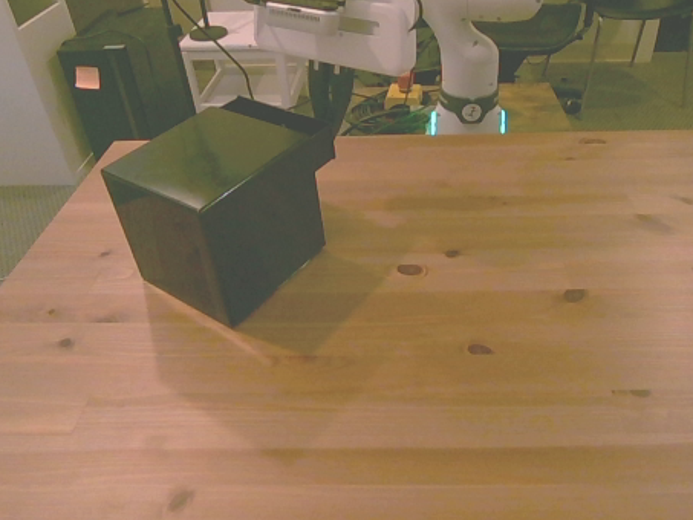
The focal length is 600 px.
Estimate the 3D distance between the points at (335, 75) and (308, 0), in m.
0.09
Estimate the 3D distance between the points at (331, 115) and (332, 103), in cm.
1.5
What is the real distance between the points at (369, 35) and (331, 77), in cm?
7.5
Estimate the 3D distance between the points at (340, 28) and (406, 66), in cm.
8.4
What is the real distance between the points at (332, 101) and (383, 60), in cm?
9.0
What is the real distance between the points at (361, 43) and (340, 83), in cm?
5.9
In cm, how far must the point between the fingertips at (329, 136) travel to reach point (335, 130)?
1.6
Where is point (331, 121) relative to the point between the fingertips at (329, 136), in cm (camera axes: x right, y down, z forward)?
0.4, -1.6, -2.2
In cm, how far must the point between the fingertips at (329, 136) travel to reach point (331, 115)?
3.4
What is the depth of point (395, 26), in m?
0.61
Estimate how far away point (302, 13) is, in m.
0.67
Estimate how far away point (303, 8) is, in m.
0.66
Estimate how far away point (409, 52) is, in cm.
62.7
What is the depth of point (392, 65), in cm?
62.7
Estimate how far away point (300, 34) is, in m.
0.67
